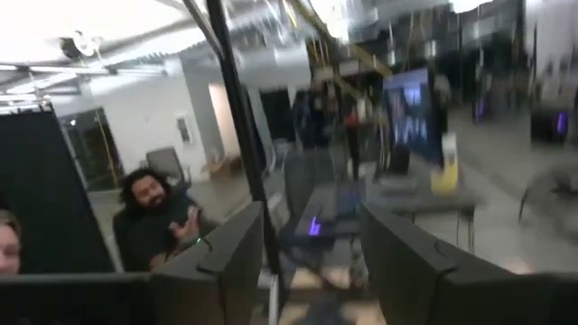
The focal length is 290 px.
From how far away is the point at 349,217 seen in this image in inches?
52.65

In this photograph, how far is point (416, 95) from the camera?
3.699ft

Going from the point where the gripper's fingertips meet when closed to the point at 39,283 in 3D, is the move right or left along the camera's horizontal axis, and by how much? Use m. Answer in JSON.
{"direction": "left", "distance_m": 0.040}

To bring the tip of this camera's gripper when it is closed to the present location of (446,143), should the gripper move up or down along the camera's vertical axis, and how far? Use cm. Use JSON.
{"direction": "up", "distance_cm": 9.8}

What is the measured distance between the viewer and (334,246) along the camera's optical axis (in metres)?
1.227

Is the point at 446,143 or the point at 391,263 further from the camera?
the point at 446,143

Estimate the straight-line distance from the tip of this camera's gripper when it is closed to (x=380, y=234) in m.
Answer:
0.028

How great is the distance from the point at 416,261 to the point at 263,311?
3.328ft

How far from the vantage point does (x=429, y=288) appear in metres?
0.064

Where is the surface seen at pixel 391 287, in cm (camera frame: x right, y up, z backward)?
(2.9, -3.5, -8.1)

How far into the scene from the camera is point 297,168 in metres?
2.451

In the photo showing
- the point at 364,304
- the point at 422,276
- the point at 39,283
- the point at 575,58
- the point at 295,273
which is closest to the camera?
the point at 39,283

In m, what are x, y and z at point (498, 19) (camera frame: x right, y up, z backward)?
(2.950, 2.022, -4.044)

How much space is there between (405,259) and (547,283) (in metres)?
0.036

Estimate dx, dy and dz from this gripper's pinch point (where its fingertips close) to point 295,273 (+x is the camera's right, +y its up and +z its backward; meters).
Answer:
(0.018, -0.394, -0.983)

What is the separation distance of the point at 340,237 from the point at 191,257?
1.223 m

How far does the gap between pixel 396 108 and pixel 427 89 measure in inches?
11.35

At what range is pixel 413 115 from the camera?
1.199 m

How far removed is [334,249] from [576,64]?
4.415 metres

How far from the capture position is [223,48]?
670 millimetres

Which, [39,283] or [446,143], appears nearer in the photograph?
[39,283]

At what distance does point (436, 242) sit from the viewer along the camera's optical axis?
0.072 metres

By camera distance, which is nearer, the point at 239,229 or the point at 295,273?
the point at 239,229

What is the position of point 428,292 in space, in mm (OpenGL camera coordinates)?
(31, -28, -64)

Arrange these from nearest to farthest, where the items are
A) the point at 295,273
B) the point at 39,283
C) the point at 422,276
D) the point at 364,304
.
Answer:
the point at 39,283
the point at 422,276
the point at 364,304
the point at 295,273

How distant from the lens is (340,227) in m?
1.275

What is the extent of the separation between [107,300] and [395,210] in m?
1.236
